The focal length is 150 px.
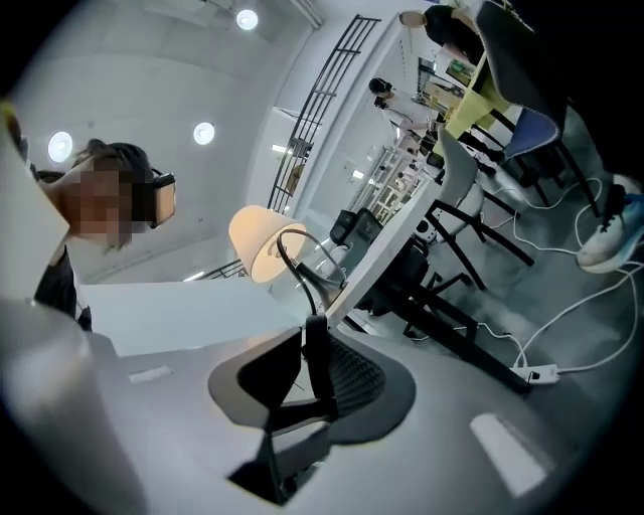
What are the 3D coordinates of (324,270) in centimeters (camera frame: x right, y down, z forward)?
(3.0, 8.5, 76.7)

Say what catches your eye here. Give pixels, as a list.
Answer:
- power strip (533, 374)

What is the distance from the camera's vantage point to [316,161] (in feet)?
9.872

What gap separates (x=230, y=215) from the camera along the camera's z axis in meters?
5.229

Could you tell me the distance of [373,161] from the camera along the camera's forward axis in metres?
2.701

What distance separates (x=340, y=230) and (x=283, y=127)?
510.4 cm

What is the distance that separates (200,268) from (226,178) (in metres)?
3.900

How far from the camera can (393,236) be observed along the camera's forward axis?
15.7 cm

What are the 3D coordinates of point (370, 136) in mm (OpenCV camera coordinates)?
(1447, -3238, 3484)

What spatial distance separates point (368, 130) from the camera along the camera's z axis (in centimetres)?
319.7

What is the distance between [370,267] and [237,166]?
18.452ft

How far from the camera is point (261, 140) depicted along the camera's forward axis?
4.007m

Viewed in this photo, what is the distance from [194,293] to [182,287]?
223mm

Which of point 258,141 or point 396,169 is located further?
point 258,141

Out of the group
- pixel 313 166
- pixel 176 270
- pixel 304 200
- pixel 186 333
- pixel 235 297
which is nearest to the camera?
pixel 186 333

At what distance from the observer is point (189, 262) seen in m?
4.962

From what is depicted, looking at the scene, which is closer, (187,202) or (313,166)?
(313,166)

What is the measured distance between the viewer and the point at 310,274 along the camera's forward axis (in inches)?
15.58
